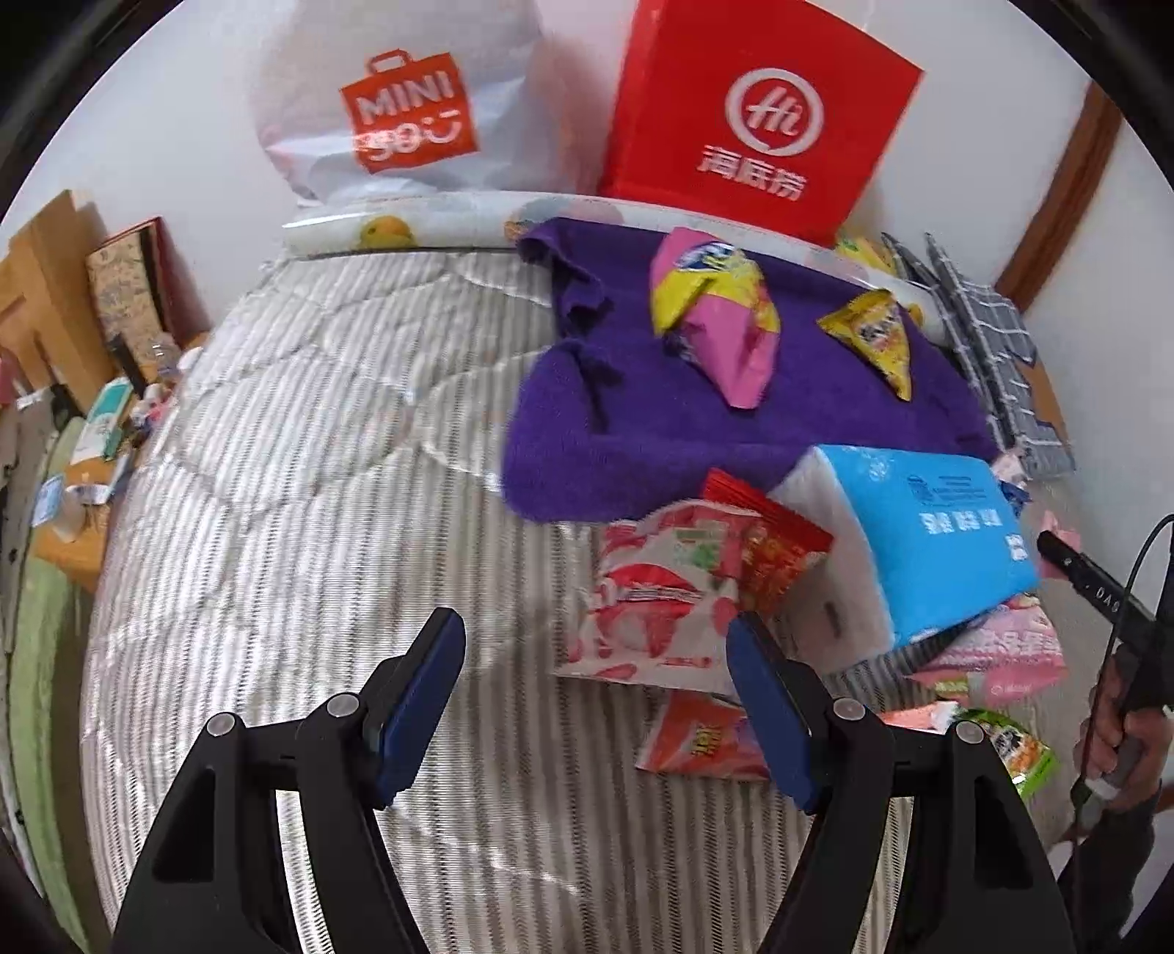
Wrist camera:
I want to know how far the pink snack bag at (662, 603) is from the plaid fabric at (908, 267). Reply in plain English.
A straight line from the pink snack bag at (662, 603) to the plaid fabric at (908, 267) would be 0.565m long.
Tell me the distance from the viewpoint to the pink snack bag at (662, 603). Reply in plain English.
From where the picture was taken, the pink snack bag at (662, 603) is about 0.138m away.
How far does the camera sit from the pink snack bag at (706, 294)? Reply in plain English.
Measured from the camera, the pink snack bag at (706, 294) is 0.212m away.
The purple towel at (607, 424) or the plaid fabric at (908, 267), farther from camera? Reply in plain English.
Of the purple towel at (607, 424) and the plaid fabric at (908, 267), the one sitting further away is the plaid fabric.
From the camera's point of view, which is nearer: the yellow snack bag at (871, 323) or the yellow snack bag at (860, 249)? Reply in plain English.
Depth-wise, of the yellow snack bag at (871, 323) and the yellow snack bag at (860, 249), the nearer is the yellow snack bag at (871, 323).
